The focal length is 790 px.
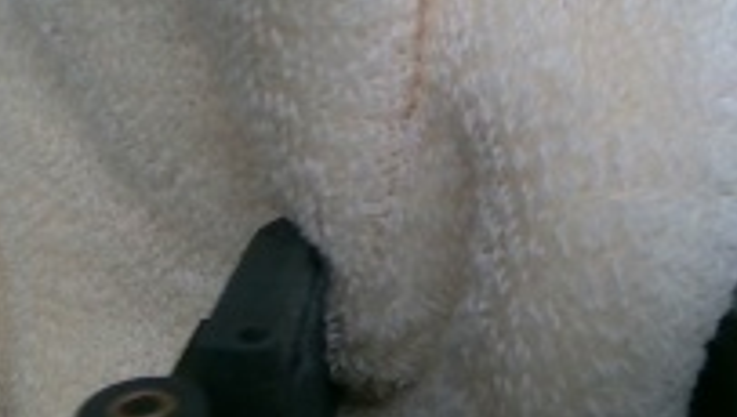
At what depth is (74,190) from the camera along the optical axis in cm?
11.2

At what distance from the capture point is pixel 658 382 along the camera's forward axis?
3.00 inches

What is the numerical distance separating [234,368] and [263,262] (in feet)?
0.056

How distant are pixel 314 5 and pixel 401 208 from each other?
0.96 inches

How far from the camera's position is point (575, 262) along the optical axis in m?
0.077

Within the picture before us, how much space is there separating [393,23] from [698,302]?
0.044 metres

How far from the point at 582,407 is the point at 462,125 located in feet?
0.103

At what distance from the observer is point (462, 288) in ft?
0.274

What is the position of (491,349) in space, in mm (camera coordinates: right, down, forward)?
(13, 15, 80)

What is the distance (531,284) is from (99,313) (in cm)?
6.3

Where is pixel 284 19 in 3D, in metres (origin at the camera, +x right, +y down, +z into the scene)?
(-0.009, -0.021, 0.089)

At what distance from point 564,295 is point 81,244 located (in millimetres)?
68

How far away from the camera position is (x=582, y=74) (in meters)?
0.080

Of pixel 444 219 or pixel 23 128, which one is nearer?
pixel 444 219

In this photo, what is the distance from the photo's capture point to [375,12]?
0.087 metres

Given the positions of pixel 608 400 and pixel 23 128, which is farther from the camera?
pixel 23 128

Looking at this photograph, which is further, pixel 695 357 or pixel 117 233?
pixel 117 233

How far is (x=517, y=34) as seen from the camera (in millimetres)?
83

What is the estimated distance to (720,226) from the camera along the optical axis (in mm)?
77

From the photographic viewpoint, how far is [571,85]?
8.0 centimetres

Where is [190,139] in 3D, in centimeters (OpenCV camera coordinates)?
(-2.2, -0.8, 9.9)
